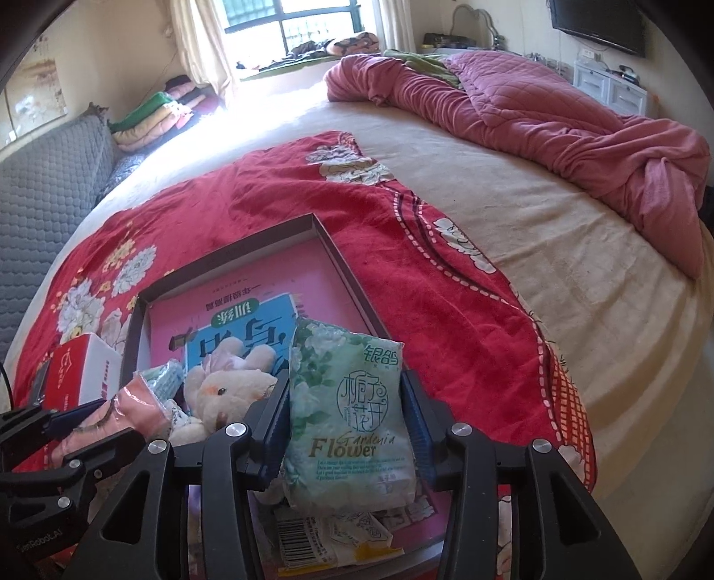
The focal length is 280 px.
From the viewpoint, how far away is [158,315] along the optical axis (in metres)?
0.25

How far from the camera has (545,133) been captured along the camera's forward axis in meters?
0.31

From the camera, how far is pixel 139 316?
23.4 cm

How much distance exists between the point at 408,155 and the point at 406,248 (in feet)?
0.88

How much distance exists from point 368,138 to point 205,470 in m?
0.60

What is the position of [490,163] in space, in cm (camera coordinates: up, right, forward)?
(23.8, 23.2, 37.5)

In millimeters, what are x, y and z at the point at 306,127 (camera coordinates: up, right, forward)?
(483, -122, 630)

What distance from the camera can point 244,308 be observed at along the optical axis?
0.799 feet

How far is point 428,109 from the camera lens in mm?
518

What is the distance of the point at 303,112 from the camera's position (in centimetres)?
78.5

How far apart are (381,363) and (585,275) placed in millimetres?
256

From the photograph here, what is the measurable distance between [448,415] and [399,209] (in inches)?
9.43

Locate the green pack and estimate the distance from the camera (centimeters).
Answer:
(348, 415), 9.8 centimeters

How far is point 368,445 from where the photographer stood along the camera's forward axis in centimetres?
9.5

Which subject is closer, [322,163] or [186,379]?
[186,379]

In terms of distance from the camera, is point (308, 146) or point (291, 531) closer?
point (291, 531)

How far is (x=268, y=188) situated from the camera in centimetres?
35.9

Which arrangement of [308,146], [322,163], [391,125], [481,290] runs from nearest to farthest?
[481,290]
[322,163]
[308,146]
[391,125]
